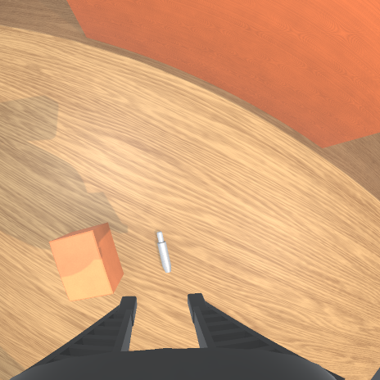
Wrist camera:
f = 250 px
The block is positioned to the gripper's left.
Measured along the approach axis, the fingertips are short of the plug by 10.6 cm.
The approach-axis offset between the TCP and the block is 6.0 cm.
